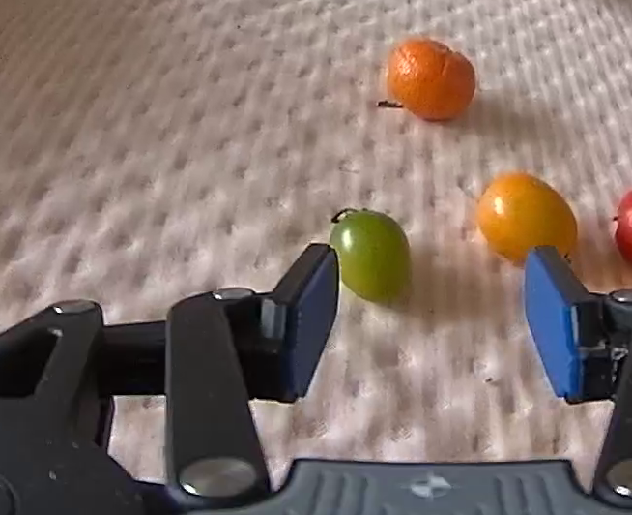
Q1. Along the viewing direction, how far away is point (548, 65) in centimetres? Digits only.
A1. 37.0

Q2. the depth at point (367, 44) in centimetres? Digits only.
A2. 36.6

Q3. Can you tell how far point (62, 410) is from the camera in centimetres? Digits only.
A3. 7.7

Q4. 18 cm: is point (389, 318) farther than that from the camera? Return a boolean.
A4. true

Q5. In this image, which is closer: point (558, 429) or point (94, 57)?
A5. point (558, 429)

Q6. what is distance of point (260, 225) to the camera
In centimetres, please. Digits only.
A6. 27.1

